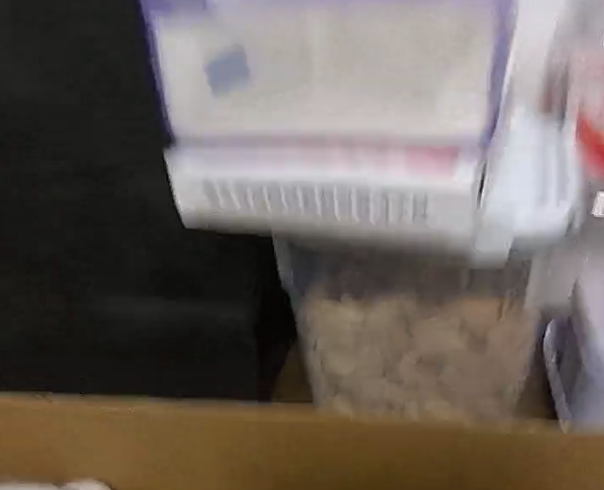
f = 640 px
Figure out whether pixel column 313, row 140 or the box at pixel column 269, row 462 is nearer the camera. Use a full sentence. Of the box at pixel column 269, row 462 and pixel column 313, row 140, the one in front from the camera's view is pixel column 313, row 140.
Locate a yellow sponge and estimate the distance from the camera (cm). This image doesn't seem to have a yellow sponge in it.
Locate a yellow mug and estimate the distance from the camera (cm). This photo doesn't show any yellow mug.
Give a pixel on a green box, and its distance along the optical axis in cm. I don't see any green box in this image.
